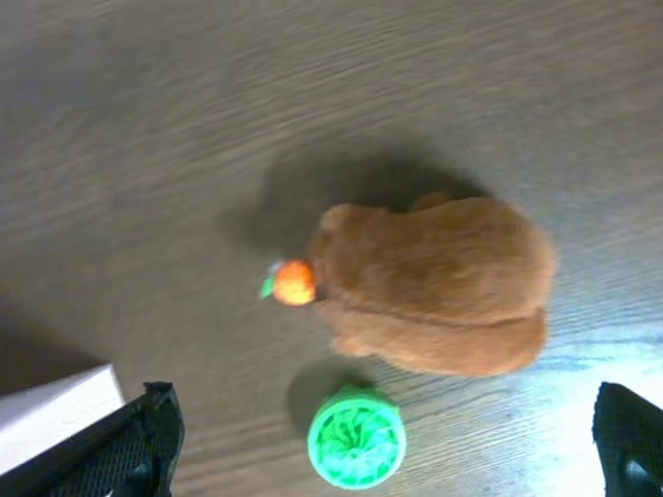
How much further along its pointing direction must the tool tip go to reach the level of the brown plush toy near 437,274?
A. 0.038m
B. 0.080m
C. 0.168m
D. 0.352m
B.
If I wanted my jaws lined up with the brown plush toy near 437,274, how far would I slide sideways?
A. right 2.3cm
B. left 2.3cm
A.
